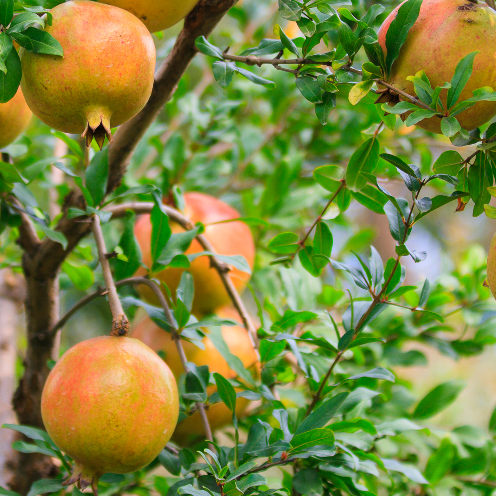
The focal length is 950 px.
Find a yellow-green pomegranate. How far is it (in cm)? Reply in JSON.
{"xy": [109, 407], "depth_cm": 57.2}
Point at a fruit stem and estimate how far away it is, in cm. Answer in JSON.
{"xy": [110, 283], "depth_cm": 63.9}
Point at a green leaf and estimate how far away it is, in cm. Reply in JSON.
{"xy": [401, 28], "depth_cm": 58.0}
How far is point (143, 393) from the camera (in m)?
0.583
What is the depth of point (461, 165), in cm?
60.9
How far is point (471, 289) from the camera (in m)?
0.925
